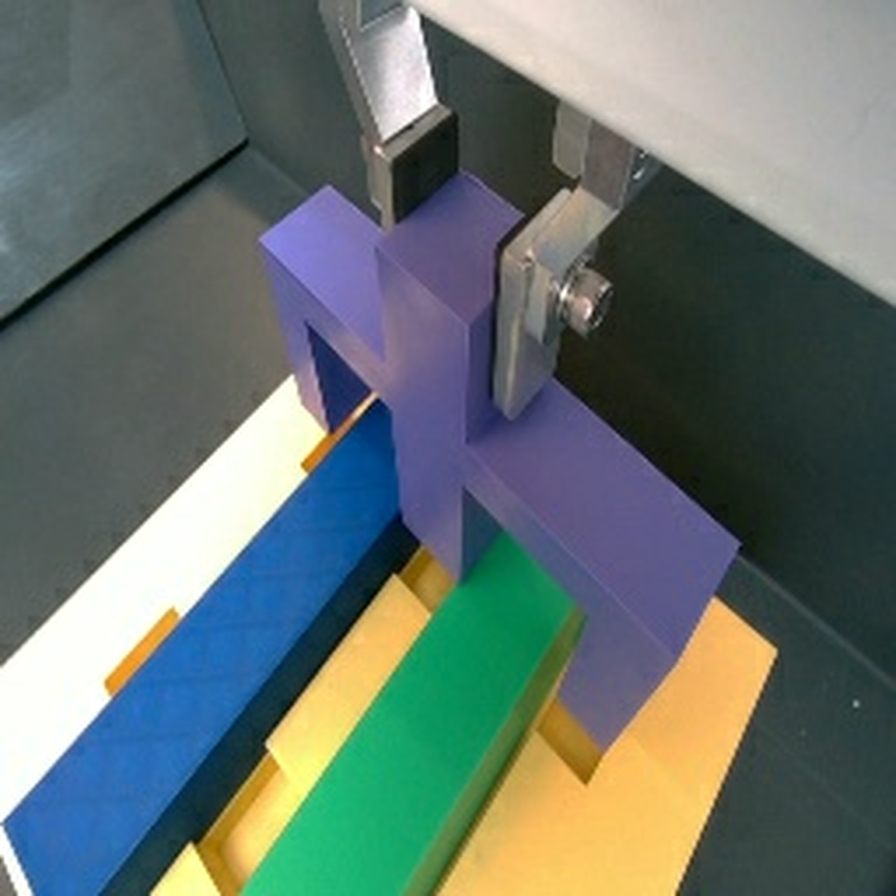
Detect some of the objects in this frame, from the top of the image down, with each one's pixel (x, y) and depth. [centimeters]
1. blue block: [152, 775], 17.3 cm
2. green block: [397, 803], 16.3 cm

